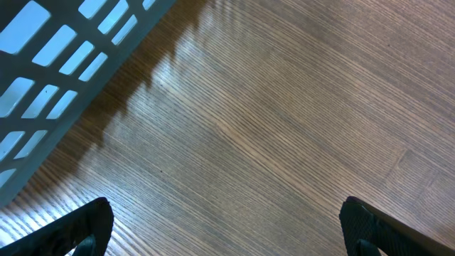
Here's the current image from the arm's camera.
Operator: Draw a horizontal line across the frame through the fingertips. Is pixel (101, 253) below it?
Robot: Yes.
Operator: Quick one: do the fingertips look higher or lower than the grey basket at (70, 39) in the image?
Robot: The fingertips are lower in the image.
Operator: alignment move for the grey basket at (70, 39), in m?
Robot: Just 0.095 m left and 0.060 m up.
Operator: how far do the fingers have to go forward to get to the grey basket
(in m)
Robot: Close to 0.076 m.
